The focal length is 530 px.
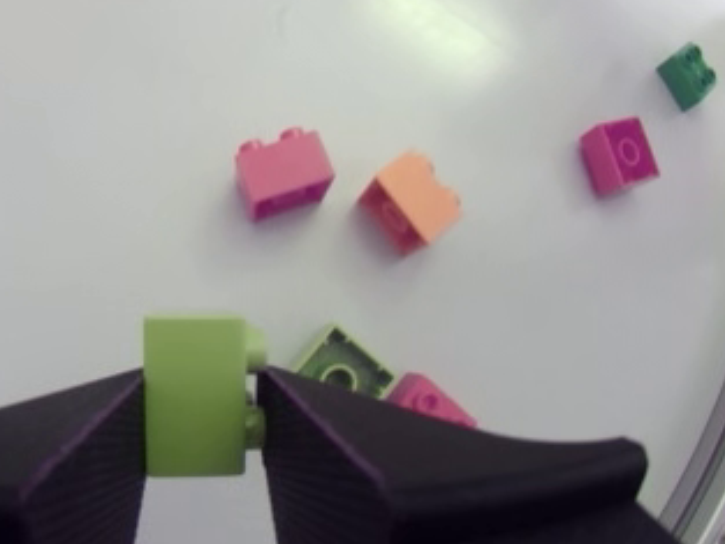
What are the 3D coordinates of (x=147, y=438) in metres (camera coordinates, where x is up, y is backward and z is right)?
(-0.033, -0.091, -0.040)

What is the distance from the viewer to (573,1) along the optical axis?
26.8cm

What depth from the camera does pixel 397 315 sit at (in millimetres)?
214

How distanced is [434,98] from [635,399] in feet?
0.585

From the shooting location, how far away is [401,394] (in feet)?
0.647

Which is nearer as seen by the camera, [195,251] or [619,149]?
[195,251]

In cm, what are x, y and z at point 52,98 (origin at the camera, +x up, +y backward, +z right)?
(7.8, -19.3, -13.4)

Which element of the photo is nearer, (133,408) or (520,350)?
(133,408)

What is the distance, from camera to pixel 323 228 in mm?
212

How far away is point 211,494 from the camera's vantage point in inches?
7.39

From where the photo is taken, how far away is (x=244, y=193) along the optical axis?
187 millimetres

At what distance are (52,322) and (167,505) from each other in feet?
0.289

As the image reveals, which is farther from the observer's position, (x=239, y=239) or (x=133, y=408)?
(x=239, y=239)

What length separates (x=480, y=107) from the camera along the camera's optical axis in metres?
0.238

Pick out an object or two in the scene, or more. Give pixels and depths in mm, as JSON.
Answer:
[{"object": "lime brick", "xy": [195, 346], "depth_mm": 94}]

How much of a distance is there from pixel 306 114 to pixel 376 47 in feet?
0.166

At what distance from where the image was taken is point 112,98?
0.200m
